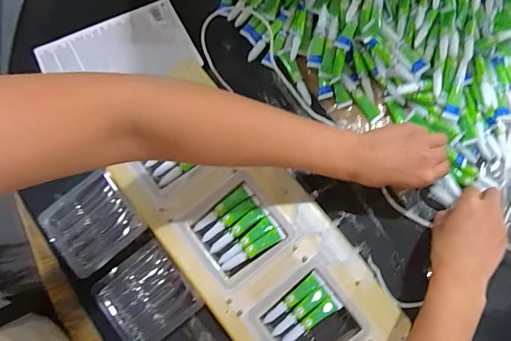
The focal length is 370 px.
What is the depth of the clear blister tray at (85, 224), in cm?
47.0
